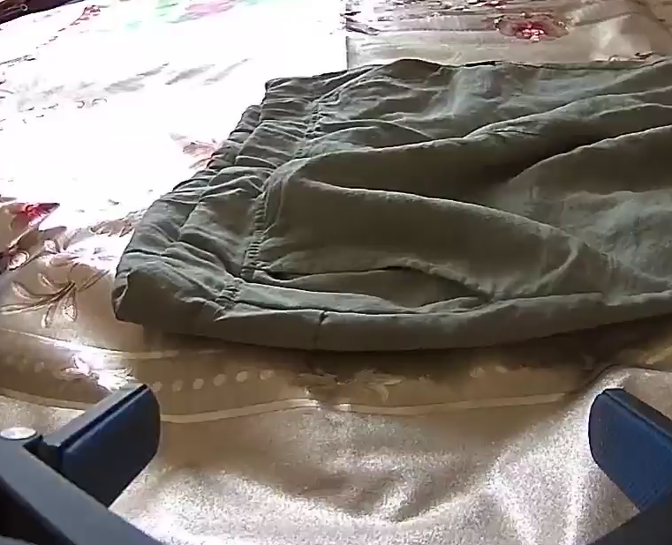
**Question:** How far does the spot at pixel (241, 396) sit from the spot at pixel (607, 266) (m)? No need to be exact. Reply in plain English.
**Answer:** Taking depth into account, the spot at pixel (607, 266) and the spot at pixel (241, 396) are 0.17 m apart.

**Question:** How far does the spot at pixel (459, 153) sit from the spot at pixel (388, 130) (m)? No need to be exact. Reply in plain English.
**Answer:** Taking depth into account, the spot at pixel (388, 130) and the spot at pixel (459, 153) are 0.09 m apart.

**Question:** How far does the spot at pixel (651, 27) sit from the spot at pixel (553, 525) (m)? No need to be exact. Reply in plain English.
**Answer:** Taking depth into account, the spot at pixel (553, 525) and the spot at pixel (651, 27) are 0.64 m apart.

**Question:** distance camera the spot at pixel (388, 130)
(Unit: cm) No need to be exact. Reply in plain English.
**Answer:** From the viewpoint of this photo, the spot at pixel (388, 130) is 43 cm away.

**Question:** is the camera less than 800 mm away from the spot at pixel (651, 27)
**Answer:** yes

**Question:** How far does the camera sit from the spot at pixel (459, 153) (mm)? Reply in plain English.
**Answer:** The z-distance from the camera to the spot at pixel (459, 153) is 361 mm.

